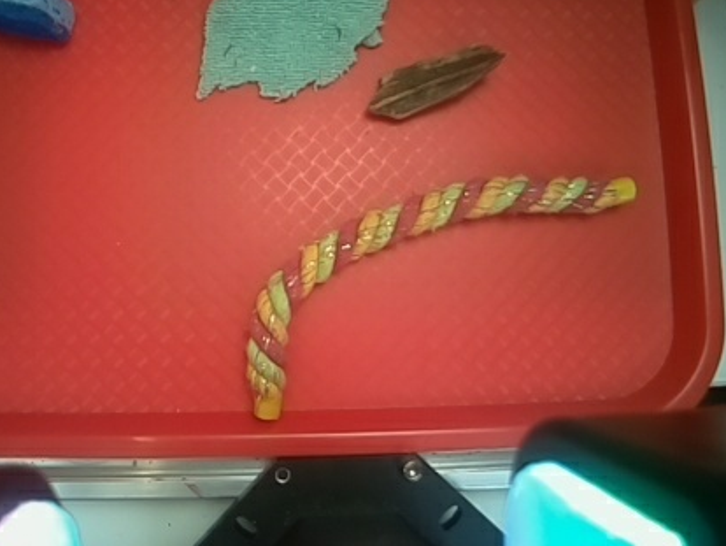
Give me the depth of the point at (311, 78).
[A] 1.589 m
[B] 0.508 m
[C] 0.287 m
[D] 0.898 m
[C]
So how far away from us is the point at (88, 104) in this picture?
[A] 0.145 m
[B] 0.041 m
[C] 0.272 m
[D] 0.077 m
[C]
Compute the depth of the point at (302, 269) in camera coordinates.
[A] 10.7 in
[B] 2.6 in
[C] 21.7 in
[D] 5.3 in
[A]
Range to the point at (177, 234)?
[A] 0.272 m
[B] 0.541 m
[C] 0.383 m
[A]
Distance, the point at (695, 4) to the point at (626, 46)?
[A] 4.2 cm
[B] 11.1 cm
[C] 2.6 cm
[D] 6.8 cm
[A]
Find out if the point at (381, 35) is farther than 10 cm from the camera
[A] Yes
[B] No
[A]
